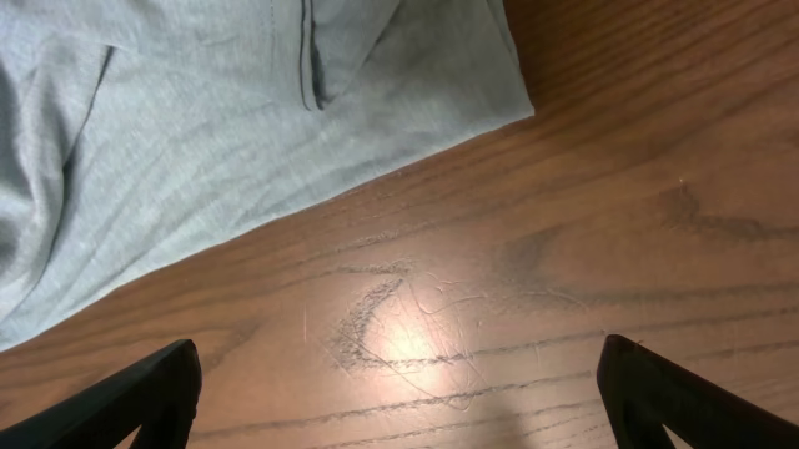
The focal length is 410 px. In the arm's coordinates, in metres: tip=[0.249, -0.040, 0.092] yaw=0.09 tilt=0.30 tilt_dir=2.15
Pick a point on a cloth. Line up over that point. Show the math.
Cloth: pixel (201, 112)
Spot straight below the gripper: (428, 260)
Offset right in the picture ≈ -0.114 m
Offset up in the picture ≈ 0.071 m
Picture right, in the arm's axes = (cos(yaw), sin(yaw)) = (cos(0.09), sin(0.09)) = (0.996, 0.090)
Picture up, in the arm's axes = (-sin(yaw), cos(yaw)) = (-0.090, 0.996)
Move = offset right × picture right + offset up × picture up = -0.114 × (0.996, 0.090) + 0.071 × (-0.090, 0.996) = (-0.120, 0.060) m
New position = tip + move = (0.249, -0.040) + (-0.120, 0.060) = (0.129, 0.020) m
Distance to move = √((-0.120)² + 0.060²) = 0.134 m
Lined up already (within 0.02 m)? 0.134 ≥ 0.02, so no
